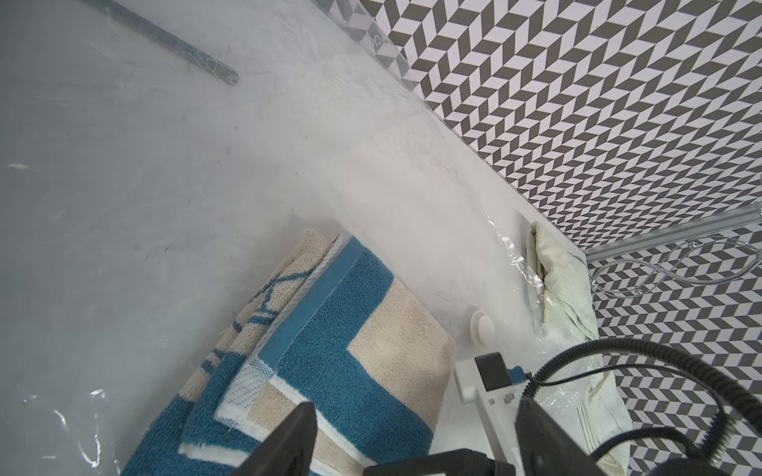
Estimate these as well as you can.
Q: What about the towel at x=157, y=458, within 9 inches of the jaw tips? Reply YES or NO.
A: YES.
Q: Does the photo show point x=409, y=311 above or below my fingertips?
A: Above.
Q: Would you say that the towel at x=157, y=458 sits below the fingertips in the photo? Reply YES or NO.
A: YES.
